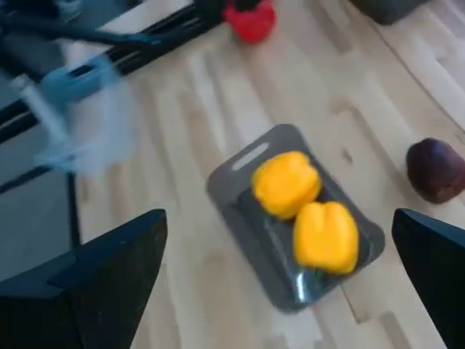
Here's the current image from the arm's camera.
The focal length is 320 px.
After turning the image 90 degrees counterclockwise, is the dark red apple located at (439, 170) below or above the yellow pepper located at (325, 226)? Above.
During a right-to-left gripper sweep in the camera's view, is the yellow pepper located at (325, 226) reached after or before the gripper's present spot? Before.
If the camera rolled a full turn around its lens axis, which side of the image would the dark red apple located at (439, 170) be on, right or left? Right.
